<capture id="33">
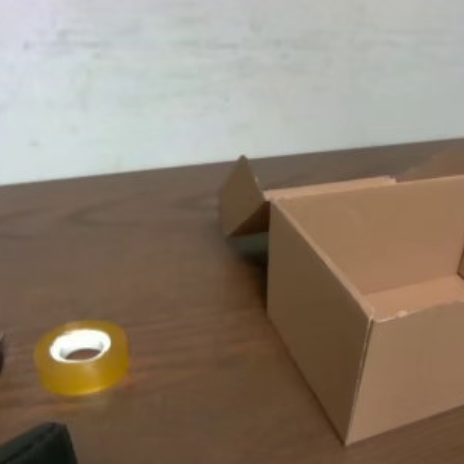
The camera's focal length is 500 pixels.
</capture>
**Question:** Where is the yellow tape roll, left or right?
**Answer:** left

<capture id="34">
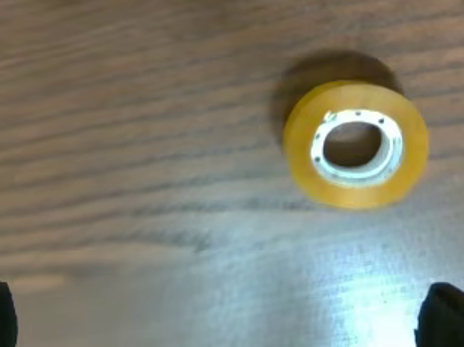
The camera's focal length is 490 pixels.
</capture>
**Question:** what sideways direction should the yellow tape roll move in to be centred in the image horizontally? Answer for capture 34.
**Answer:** left

